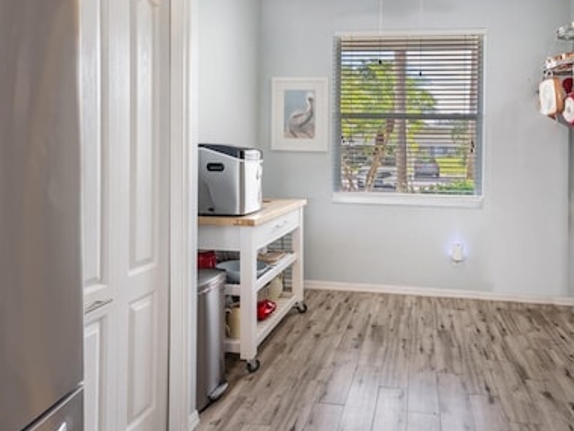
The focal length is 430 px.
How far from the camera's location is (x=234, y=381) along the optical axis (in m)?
2.66

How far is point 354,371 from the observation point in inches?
105

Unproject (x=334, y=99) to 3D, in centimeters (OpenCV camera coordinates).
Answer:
(46, -110, 399)

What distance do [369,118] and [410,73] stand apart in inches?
22.1

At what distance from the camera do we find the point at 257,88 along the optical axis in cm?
407

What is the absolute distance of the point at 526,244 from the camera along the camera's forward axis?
3.54m

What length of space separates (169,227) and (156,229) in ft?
0.19

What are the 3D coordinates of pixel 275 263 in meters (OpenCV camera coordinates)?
(-0.06, 0.33, 3.20)

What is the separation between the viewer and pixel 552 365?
2541 mm

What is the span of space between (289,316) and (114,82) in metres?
2.39

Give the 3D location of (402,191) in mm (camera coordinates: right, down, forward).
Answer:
(1086, -227, 3898)

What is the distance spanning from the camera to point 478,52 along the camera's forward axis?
11.6ft

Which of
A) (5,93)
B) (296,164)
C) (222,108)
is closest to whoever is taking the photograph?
(5,93)

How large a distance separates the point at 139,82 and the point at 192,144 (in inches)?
13.9

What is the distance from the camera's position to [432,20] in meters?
3.58

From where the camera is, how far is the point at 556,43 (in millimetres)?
3259

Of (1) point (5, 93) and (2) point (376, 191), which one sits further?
(2) point (376, 191)

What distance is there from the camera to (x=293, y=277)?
11.9 ft

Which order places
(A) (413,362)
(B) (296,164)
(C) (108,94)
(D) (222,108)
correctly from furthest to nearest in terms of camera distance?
(B) (296,164), (D) (222,108), (A) (413,362), (C) (108,94)

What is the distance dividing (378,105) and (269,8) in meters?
1.38

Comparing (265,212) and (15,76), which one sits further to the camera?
(265,212)

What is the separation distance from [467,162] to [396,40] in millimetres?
1305

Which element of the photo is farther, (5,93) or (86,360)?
(86,360)
